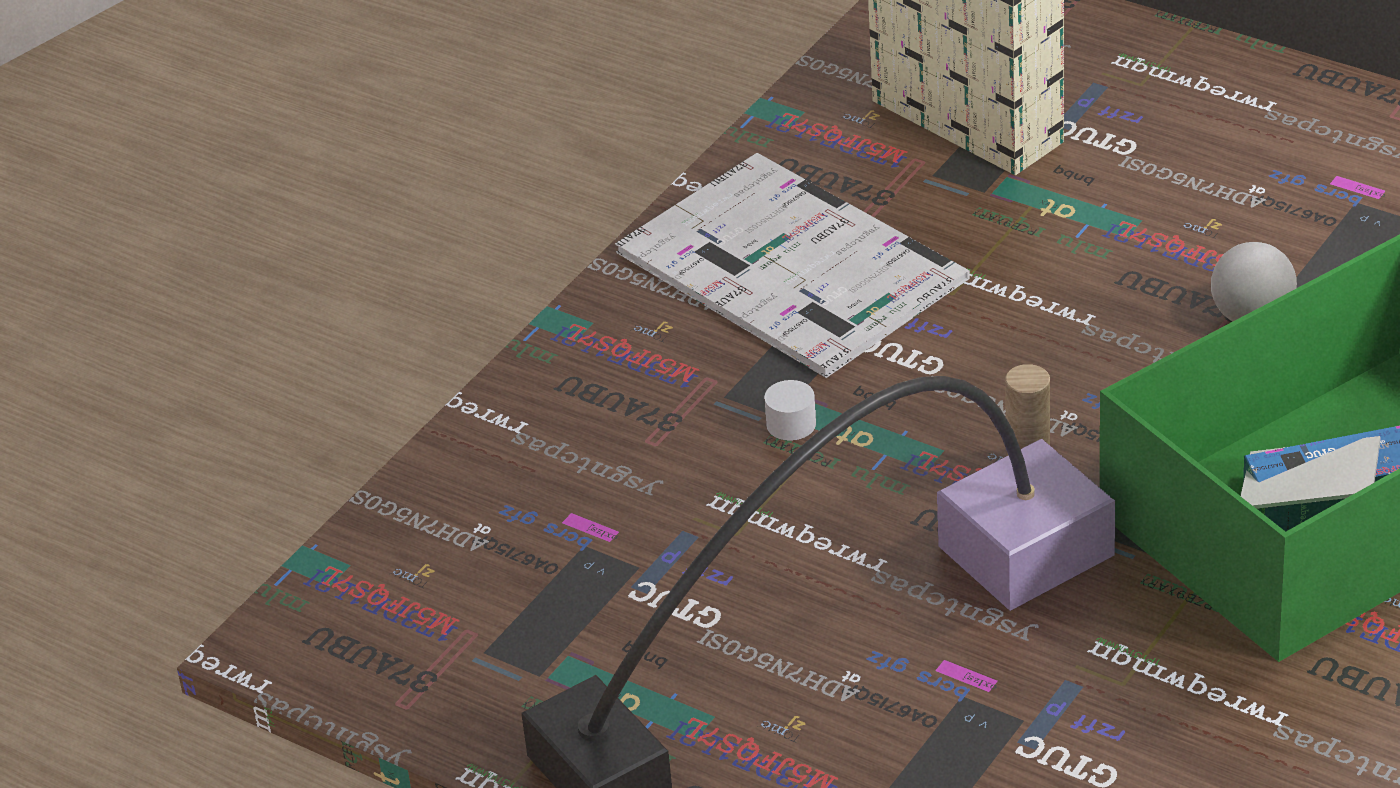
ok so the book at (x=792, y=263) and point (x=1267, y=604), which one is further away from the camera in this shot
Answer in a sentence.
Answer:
Seen from the camera, of the book at (x=792, y=263) and point (x=1267, y=604) the further one is the book at (x=792, y=263).
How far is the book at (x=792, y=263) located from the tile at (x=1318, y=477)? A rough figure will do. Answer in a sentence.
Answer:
The segment joining the book at (x=792, y=263) and the tile at (x=1318, y=477) has a length of 0.5 meters.
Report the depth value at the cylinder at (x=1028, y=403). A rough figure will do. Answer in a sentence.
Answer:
The range from the camera to the cylinder at (x=1028, y=403) is 2.7 meters.
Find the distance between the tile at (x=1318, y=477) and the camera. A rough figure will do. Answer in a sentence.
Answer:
From the look of it, the tile at (x=1318, y=477) is 2.6 meters from the camera.
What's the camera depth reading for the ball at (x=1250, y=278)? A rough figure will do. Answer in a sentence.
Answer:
The camera is separated from the ball at (x=1250, y=278) by 2.8 meters.
